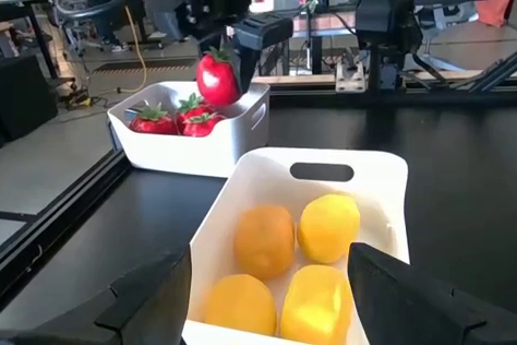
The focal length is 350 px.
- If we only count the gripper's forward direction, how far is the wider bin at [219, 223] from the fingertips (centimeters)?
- 15.1 centimeters.
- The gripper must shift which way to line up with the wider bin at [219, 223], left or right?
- Left.
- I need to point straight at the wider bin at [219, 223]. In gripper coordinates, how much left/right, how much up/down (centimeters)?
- Left: 2.8 centimeters / down: 5.4 centimeters.
